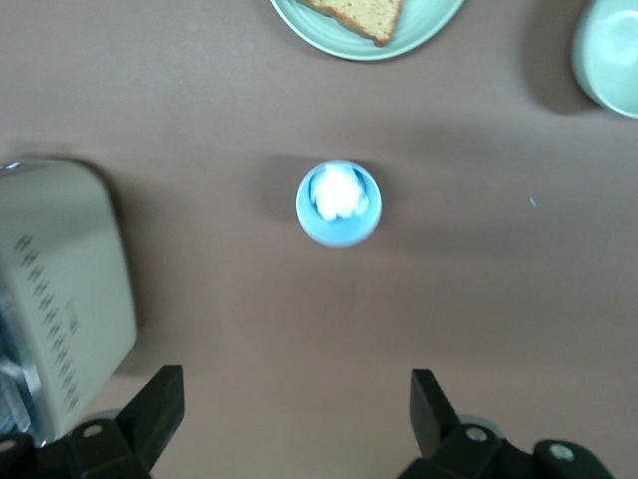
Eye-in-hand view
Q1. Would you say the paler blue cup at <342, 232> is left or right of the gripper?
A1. right

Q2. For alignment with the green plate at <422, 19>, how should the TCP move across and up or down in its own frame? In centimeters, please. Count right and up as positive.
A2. (10.3, 25.3)

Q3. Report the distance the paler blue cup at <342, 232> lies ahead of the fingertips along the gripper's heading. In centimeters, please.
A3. 23.2

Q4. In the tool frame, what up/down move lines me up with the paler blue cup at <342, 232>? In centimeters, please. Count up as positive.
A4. 5.4

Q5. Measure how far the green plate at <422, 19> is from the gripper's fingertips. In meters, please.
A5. 0.348

